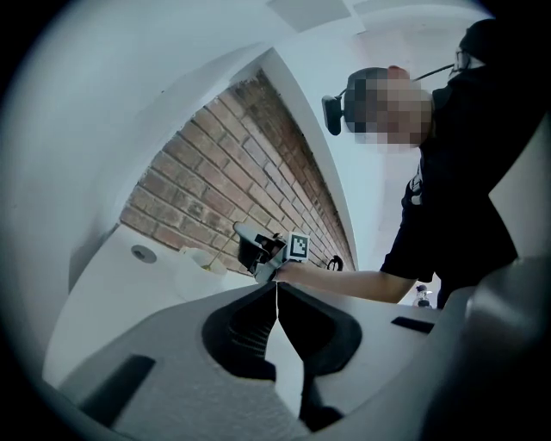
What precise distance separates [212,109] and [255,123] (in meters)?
0.165

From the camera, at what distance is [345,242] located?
151.7 centimetres

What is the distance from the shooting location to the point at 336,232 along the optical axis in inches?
46.85

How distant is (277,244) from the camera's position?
0.299 m

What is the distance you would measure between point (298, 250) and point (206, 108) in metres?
0.498

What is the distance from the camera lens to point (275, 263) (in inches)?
11.05

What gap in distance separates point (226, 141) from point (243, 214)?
271 millimetres

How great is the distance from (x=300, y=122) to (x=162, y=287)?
27.68 inches

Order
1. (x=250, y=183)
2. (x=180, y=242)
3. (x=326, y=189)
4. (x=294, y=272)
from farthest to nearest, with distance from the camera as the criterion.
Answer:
(x=326, y=189) > (x=250, y=183) > (x=180, y=242) > (x=294, y=272)

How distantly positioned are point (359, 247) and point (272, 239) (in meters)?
1.814

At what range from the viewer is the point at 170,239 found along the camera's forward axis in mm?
342

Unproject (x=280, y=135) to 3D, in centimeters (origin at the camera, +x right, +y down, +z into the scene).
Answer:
(2.0, -36.0, 50.9)

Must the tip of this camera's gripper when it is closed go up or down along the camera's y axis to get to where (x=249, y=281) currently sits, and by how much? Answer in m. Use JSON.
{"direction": "down", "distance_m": 0.230}

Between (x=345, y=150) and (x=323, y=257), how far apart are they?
0.928 metres

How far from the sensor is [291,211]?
68.2 cm

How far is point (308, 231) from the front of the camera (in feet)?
2.803

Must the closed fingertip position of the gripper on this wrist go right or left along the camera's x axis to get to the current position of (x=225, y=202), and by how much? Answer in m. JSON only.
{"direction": "left", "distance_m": 0.185}

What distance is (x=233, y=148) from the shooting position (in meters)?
0.404

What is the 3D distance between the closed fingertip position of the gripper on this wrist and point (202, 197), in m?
0.382

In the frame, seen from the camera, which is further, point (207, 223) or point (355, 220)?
point (355, 220)

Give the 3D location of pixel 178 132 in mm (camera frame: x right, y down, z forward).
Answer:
(-277, -248, 280)

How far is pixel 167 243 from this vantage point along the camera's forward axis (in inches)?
13.23

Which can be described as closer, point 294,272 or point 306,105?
point 294,272

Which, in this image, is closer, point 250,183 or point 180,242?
point 180,242

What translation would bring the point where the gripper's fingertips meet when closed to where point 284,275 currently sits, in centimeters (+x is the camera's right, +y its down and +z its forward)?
(1.3, 7.7, 17.5)

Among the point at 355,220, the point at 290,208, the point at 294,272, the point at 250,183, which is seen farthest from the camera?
the point at 355,220

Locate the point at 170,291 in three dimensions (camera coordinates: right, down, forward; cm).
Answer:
(-21.5, 15.1, 20.4)
